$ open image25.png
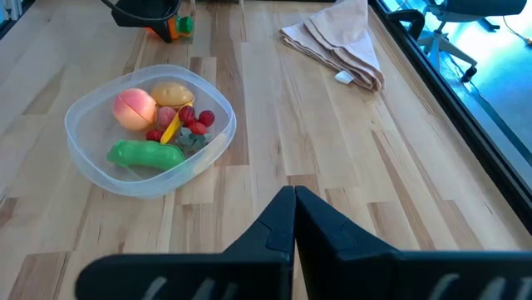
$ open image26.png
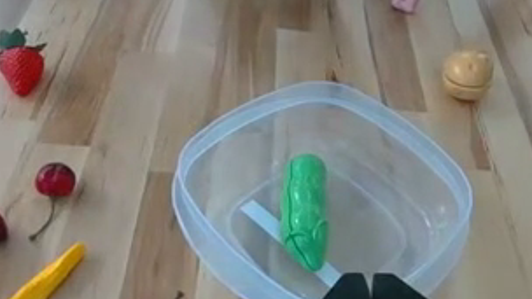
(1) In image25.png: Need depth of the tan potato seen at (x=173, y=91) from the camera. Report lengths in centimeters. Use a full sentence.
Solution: Seen from the camera, the tan potato seen at (x=173, y=91) lies at a depth of 34.5 cm.
